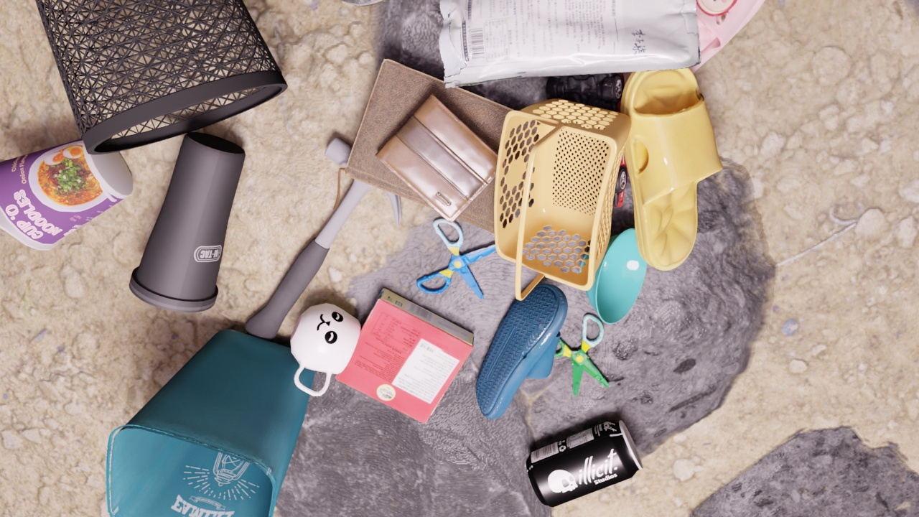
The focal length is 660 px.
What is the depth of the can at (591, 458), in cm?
92.1
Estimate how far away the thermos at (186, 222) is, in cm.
82.4
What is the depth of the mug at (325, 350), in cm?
86.2
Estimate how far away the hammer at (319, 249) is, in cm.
86.5
